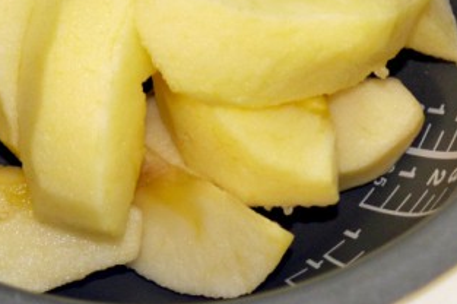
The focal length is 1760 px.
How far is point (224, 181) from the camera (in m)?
0.443
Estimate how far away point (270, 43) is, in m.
0.416
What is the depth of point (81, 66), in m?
0.417
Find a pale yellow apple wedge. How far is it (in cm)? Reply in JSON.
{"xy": [267, 28], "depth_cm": 41.4}
